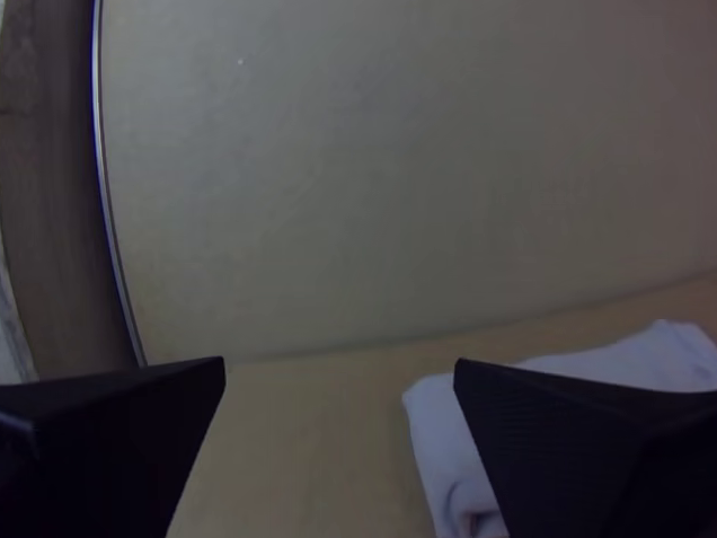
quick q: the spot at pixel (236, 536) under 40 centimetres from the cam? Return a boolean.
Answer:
true
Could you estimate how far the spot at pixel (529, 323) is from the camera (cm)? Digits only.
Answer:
53.0
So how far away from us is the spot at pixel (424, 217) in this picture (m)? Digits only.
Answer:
0.564
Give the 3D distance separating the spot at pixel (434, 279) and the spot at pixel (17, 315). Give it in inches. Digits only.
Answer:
24.5
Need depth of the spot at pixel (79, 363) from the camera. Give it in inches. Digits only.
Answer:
19.8
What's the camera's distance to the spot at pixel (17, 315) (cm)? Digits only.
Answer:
38.8
